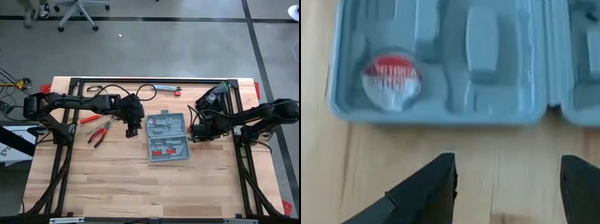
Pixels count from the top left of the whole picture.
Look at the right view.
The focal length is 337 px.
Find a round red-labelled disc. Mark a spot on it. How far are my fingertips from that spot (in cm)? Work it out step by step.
Where the fingertips would meet: pixel (507, 169), depth ≈ 11.0 cm
Round red-labelled disc: pixel (391, 83), depth ≈ 20.8 cm
Ahead = object depth - fingertip depth = 20.8 - 11.0 = 9.8 cm
Right of the fingertips ≈ -6.3 cm
Down from the fingertips ≈ -3.6 cm
Distance = √(ahead² + right² + down²) = √(9.8² + (-6.3)² + (-3.6)²) = 12.2 cm
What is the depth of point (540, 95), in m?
0.197
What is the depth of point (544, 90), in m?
0.197
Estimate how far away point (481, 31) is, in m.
0.219
